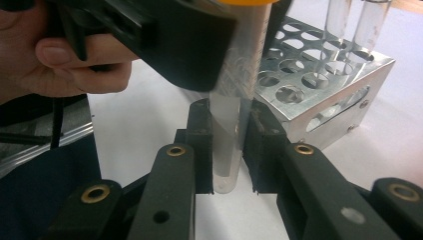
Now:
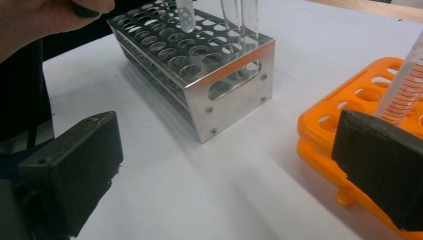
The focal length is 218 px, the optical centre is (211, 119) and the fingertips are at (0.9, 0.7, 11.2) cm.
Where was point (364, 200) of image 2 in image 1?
out of view
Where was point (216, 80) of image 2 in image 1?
[321, 111]
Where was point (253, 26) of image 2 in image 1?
[369, 41]
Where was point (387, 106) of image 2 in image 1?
out of view
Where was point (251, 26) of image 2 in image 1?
[366, 41]
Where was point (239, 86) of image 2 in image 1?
[336, 116]
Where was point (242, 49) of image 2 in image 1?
[353, 71]
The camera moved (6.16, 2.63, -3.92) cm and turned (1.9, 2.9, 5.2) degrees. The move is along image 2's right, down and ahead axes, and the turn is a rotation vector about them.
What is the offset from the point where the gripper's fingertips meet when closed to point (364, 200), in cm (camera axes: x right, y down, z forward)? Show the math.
Same point in image 1: out of view, so can't triangulate
Estimated depth: about 14.3 cm
Right of the camera: about 10.2 cm
Down from the camera: about 5.4 cm
From the fingertips = (right, down, depth) - fingertips = (10.2, 5.4, 14.3) - (0.9, 0.7, 11.2) = (9.3, 4.7, 3.1) cm
Would closing now pinch that exact spot? no
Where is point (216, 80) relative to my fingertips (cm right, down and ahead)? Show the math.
Same point in image 1: (321, 111)
Lens distortion: small
Corrected for the turn = (321, 111) rotated by (-1.9, -2.9, -5.2) degrees = (307, 109)
Shift in x = 307 - 216 = 91 px
Pixels from centre = 307 - 211 = 96 px
Depth = (focal length * move right - pixels from centre * move ahead) / shift = (218 * 6.16 - 96 * (-3.92)) / 91 = (1342.88 - (-376.32)) / 91 = 1719.2 / 91 = 18.9 cm
Right of the camera = (x - centre x) * depth / focal length = (216 - 211) * 18.9 / 218 = 0.4 cm
Down from the camera = (y - centre y) * depth / focal length = (80 - 119) * 18.9 / 218 = -3.4 cm
From the fingertips = (right, down, depth) - fingertips = (0.4, -3.4, 18.9) - (0.9, 0.7, 11.2) = (-0.5, -4.1, 7.7) cm
Would closing now pinch that exact spot? no
